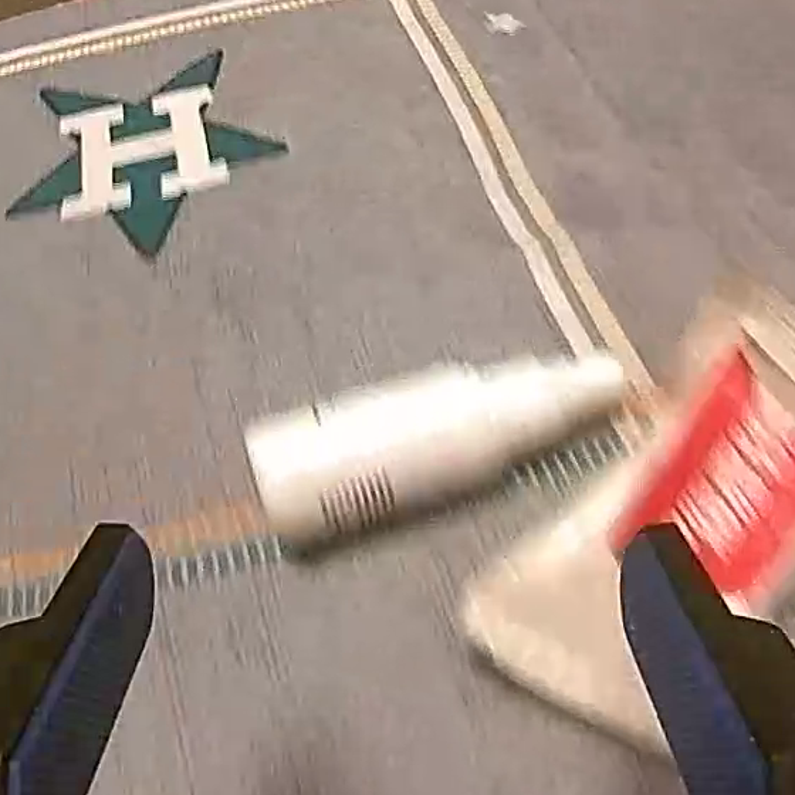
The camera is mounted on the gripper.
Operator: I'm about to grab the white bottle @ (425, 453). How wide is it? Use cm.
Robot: approx. 3.3 centimetres
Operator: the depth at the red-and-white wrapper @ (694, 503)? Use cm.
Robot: approx. 18.5 centimetres
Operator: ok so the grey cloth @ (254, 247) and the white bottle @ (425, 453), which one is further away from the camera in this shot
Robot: the grey cloth
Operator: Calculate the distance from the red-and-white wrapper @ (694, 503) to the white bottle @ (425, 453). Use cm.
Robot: approx. 6.4 centimetres
